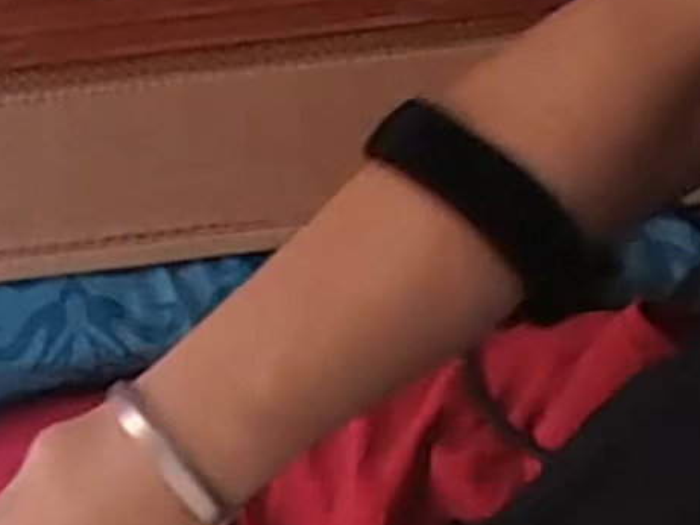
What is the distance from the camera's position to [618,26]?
31.4 centimetres

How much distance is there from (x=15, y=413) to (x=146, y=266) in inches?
4.90

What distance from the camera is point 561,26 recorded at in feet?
1.081

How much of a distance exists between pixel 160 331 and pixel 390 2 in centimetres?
23.3

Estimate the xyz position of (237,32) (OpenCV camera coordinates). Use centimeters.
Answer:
(-6.4, -13.0, 65.7)

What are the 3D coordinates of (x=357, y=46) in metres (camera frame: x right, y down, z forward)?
(0.004, -0.122, 0.657)

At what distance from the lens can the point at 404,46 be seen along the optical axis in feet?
2.159

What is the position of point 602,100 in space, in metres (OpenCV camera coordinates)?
(0.066, -0.043, 0.314)

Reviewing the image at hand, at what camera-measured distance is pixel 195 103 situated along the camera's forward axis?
2.077ft

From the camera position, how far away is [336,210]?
13.22 inches

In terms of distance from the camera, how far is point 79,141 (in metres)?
0.622

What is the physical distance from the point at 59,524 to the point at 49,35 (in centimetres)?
39.8

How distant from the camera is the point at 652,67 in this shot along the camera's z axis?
1.014 ft

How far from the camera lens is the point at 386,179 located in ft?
1.081

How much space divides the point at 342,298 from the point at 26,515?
4.11 inches

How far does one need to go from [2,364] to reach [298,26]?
9.76 inches

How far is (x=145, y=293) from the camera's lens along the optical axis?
600 millimetres

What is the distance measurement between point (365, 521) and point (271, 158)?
0.197m
